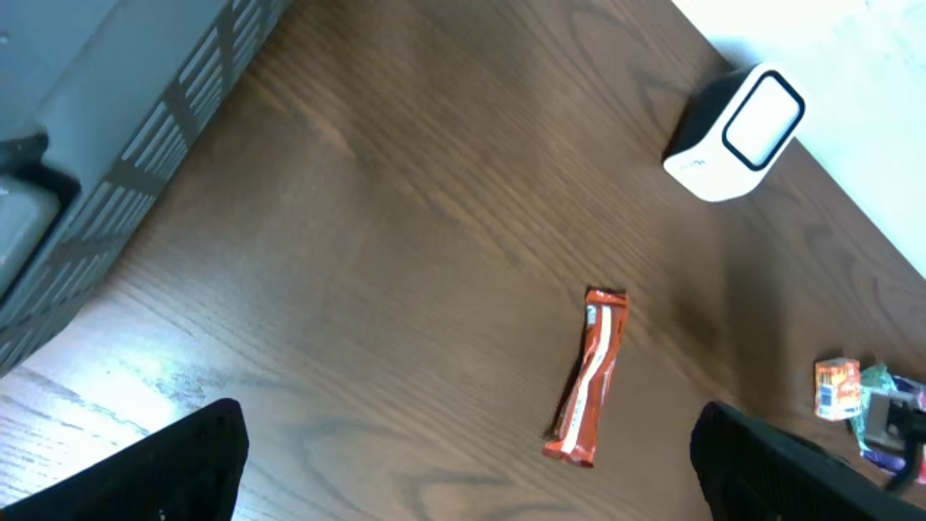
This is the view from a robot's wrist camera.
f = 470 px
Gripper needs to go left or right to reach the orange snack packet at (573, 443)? Right.
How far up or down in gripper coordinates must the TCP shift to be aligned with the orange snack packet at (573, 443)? 11.3 in down.
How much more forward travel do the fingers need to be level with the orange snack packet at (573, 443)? 10.2 in.
